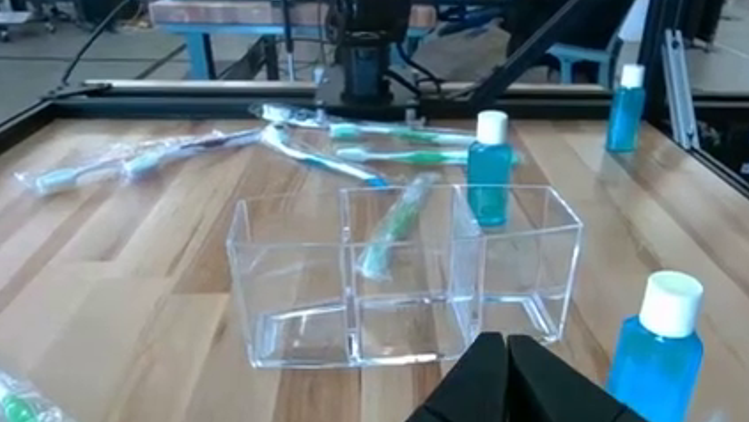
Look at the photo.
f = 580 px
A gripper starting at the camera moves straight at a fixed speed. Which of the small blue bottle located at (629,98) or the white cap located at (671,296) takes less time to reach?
the white cap
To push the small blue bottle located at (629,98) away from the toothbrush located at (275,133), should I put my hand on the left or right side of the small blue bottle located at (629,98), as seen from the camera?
left
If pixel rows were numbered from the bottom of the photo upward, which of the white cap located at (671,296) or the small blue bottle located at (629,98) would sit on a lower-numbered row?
the white cap
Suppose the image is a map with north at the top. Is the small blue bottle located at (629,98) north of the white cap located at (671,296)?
yes
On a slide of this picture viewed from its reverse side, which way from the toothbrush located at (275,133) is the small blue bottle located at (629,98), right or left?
left
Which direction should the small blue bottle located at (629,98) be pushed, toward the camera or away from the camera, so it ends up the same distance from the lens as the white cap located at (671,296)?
toward the camera
